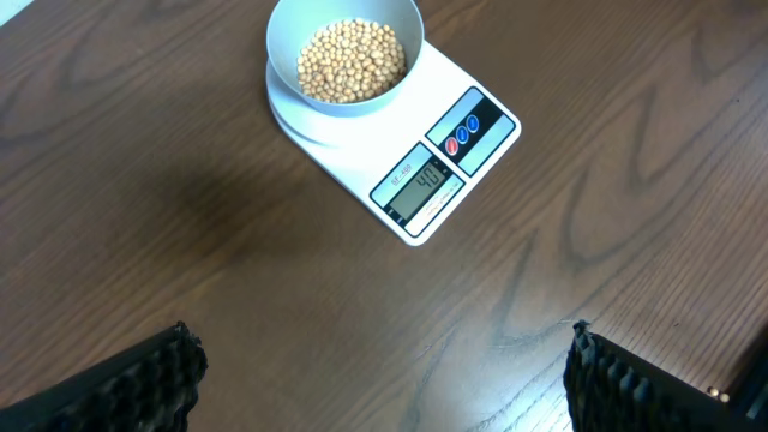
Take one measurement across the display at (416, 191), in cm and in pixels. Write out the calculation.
Actual size ≈ 5.2 cm
Edge pixels: (397, 212), (437, 170)
Size in the image = √((437 - 397)² + (212 - 170)²) = 58 px
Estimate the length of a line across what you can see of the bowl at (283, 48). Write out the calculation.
Actual size ≈ 11.6 cm
Edge pixels: (269, 58), (418, 58)
Size in the image = 418 - 269 = 149 px
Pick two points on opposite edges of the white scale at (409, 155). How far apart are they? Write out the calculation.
Actual size ≈ 15.3 cm
Edge pixels: (329, 172), (438, 50)
Size in the image = √((438 - 329)² + (172 - 50)²) = 164 px
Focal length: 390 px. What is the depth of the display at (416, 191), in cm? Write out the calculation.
Depth = focal length × actual size / size in the image = 390 × 5.2 / 58 = 35.0 cm
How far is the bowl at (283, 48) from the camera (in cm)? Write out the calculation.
Depth = focal length × actual size / size in the image = 390 × 11.6 / 149 = 30.4 cm
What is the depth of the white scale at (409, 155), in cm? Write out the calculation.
Depth = focal length × actual size / size in the image = 390 × 15.3 / 164 = 36.4 cm
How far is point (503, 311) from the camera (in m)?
0.334
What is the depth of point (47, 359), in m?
0.324
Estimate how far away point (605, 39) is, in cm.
39.3
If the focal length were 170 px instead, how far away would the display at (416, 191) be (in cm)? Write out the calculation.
Depth = focal length × actual size / size in the image = 170 × 5.2 / 58 = 15.2 cm
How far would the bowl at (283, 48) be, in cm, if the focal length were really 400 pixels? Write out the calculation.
Depth = focal length × actual size / size in the image = 400 × 11.6 / 149 = 31.1 cm
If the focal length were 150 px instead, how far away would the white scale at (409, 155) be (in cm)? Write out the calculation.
Depth = focal length × actual size / size in the image = 150 × 15.3 / 164 = 14.0 cm
